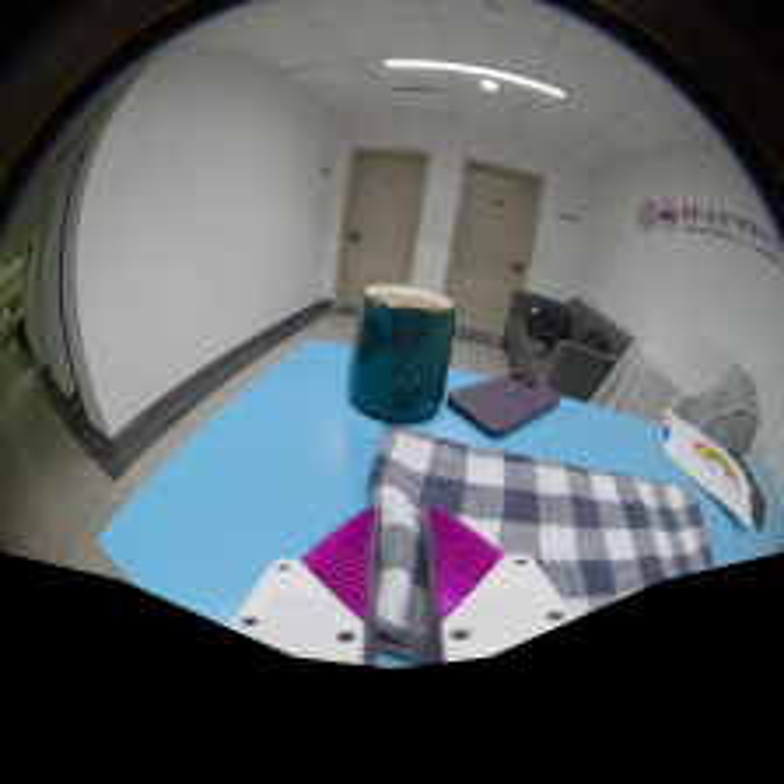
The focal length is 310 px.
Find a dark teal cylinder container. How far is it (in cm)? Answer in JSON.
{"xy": [404, 351], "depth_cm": 26.6}
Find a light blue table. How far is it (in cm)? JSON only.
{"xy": [246, 474], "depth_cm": 21.5}
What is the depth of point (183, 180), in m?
1.122
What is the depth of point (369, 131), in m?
2.651
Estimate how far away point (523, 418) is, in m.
0.322
